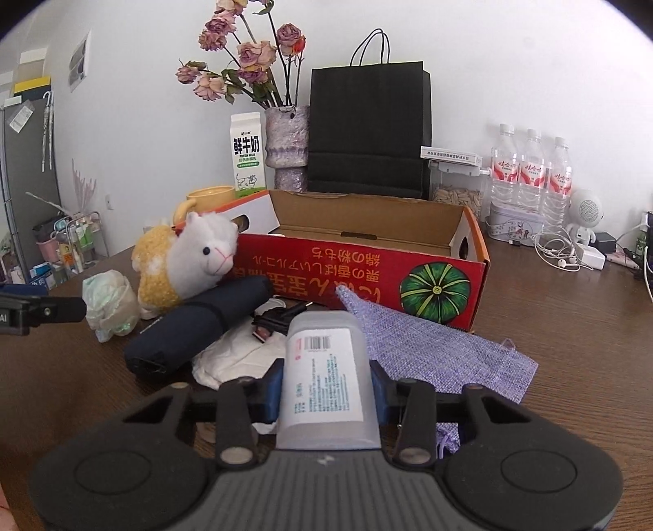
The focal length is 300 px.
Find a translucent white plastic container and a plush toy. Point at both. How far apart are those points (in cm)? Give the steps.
Translucent white plastic container: pixel (327, 393), depth: about 10.1 cm
Plush toy: pixel (175, 268), depth: about 24.4 cm
Gap across the image: about 14.6 cm
Depth gap = 24.4 - 10.1 = 14.3 cm
Total distance = sqrt(gap across the image^2 + depth gap^2) = sqrt(14.6^2 + 14.3^2) = 20.4 cm
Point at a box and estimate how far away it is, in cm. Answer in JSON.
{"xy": [416, 257], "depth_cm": 23.2}
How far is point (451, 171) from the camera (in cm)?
48.7
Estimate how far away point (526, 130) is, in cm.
47.1
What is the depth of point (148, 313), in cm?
27.2
